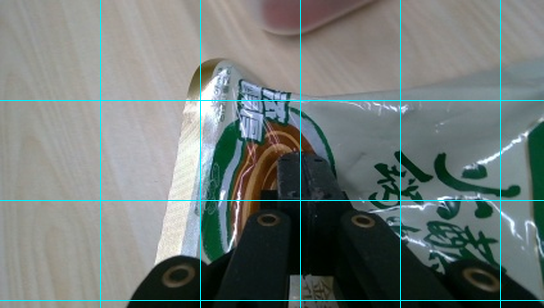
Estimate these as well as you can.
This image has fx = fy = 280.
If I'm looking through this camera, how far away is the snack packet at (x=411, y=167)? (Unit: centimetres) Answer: Roughly 9.4 centimetres.
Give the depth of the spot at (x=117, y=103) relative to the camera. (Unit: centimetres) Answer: The camera is 14.1 centimetres from the spot at (x=117, y=103).
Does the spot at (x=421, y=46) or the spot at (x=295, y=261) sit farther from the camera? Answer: It's the spot at (x=421, y=46).
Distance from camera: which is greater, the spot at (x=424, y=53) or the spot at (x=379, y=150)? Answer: The spot at (x=424, y=53) is the more distant one.
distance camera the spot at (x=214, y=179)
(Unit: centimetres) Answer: 9.9 centimetres or so.
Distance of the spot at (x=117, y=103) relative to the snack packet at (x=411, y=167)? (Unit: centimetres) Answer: It's about 13.7 centimetres.
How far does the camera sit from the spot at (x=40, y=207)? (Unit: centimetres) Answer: It's 12.8 centimetres away.
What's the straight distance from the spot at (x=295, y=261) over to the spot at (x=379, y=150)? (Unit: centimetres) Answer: They're about 4.8 centimetres apart.
